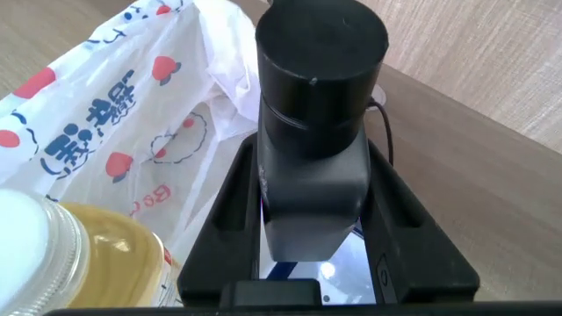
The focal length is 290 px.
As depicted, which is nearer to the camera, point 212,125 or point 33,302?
point 33,302

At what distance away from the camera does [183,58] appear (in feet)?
0.984

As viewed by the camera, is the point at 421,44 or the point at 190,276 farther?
the point at 421,44

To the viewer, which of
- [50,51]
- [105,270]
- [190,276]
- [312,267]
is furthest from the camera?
[50,51]

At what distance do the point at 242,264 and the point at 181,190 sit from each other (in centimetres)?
23.0

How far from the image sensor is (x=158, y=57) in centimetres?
28.3

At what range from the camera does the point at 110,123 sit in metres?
0.255

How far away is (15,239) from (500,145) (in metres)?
0.442

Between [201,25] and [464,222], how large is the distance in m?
0.333

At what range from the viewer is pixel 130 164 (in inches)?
11.11

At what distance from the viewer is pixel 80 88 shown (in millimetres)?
193

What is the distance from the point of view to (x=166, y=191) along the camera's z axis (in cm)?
28.1

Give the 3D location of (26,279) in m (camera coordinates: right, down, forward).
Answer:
(-0.061, 0.030, 0.068)

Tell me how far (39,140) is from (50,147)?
0.143 feet

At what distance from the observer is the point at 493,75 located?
1.125 ft

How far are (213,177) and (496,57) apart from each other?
0.355 meters

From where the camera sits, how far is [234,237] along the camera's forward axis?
3.10 inches

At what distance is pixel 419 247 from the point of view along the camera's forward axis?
0.074 meters

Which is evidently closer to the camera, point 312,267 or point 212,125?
point 312,267

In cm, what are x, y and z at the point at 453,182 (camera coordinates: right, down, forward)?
(19.4, 2.9, 31.1)

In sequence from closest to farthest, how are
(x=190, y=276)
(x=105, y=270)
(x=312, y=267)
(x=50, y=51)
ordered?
(x=190, y=276)
(x=105, y=270)
(x=312, y=267)
(x=50, y=51)

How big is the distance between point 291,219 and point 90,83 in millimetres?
186

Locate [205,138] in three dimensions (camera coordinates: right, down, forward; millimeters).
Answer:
(-81, -20, 318)
